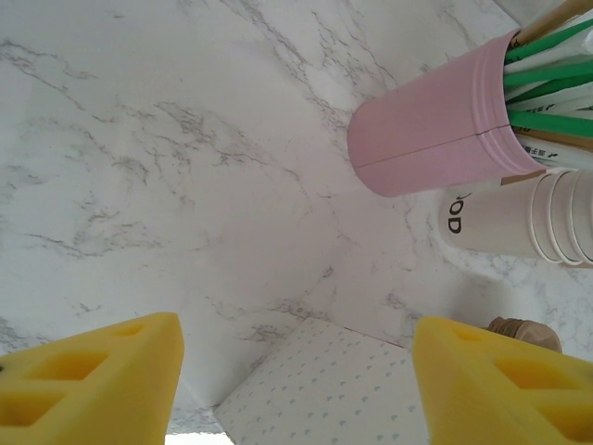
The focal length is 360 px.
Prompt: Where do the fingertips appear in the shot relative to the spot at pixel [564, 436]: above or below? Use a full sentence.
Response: The fingertips appear above the spot at pixel [564, 436] in the shot.

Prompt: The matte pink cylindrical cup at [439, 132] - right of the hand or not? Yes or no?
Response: yes

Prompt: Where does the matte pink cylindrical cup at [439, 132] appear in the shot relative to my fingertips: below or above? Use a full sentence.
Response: The matte pink cylindrical cup at [439, 132] appears above the fingertips in the shot.

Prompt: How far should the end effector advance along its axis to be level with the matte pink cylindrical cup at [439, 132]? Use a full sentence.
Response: The forward offset of the matte pink cylindrical cup at [439, 132] from the gripper's fingertips along the gripper's pointing direction is 8.0 in.

